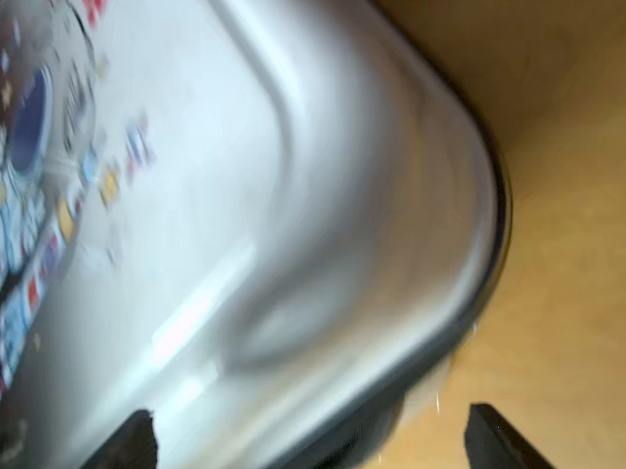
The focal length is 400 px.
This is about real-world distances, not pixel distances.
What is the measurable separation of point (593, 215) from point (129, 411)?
27.0 cm

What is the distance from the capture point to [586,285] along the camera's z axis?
252 mm

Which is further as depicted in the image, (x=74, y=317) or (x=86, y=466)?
(x=74, y=317)

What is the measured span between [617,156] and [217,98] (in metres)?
0.25

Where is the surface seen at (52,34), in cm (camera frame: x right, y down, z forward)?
(-13.4, -9.6, 19.2)

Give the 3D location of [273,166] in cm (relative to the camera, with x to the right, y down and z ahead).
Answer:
(-1.0, -1.6, 10.0)

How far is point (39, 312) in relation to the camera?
177mm

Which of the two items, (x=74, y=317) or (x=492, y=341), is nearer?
(x=74, y=317)

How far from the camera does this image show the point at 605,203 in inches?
9.80

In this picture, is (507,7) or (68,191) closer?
(68,191)

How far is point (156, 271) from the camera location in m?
0.12

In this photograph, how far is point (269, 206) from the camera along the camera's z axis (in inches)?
3.98

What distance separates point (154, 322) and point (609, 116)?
0.28 metres

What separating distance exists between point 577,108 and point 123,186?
0.28 m

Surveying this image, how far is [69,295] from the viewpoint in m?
0.16

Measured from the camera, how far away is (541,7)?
10.94 inches

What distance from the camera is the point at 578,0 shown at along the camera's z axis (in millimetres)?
265

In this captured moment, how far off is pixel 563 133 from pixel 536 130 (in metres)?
0.02

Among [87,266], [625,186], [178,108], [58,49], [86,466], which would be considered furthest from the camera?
[625,186]

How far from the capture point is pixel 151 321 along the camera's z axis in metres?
0.13

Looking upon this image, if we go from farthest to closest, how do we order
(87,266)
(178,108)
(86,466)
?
(87,266), (178,108), (86,466)

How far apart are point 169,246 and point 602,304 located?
9.89 inches

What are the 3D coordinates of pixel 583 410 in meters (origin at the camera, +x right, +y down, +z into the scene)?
(0.158, 0.096, 0.249)
